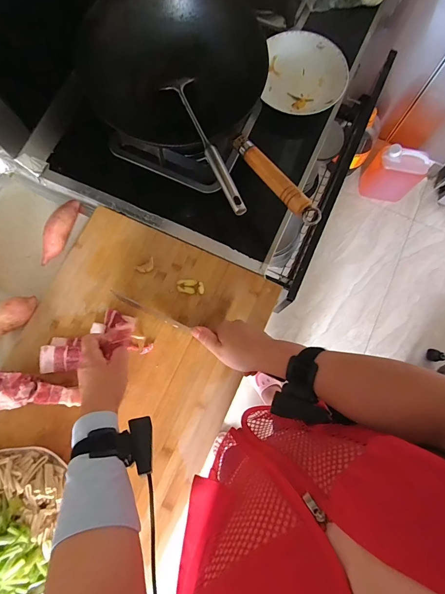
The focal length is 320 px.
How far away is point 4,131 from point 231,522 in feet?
2.276

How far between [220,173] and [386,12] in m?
1.394

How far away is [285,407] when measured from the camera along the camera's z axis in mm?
413

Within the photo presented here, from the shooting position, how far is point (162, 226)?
24.86 inches

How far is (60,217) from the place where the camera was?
1.961 feet

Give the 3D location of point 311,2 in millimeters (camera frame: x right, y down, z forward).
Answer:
(207, -681, 740)

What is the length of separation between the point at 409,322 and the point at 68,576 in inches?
56.92

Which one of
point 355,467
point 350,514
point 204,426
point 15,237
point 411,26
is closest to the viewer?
point 350,514

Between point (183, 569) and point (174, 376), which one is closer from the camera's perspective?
point (183, 569)

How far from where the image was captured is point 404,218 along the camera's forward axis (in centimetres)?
150.0

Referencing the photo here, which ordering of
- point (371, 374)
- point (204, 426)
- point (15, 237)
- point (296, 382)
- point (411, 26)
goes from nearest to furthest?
point (371, 374)
point (296, 382)
point (204, 426)
point (15, 237)
point (411, 26)

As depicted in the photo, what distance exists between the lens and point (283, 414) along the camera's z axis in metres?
0.415

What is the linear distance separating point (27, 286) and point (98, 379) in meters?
0.280

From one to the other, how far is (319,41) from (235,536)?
0.883m

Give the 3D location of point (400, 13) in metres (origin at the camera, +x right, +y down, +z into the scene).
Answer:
(0.676, -1.076, 1.214)

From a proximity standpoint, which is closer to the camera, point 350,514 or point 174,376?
point 350,514

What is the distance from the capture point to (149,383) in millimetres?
554

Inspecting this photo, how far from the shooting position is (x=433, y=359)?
1340 mm

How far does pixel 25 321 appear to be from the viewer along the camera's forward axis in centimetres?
57.0

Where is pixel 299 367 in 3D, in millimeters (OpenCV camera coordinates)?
(96, 87, 399)

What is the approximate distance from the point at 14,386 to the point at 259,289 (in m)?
0.421

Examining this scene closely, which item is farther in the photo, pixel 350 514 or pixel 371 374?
pixel 371 374

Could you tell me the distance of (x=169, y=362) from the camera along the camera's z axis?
0.563 m
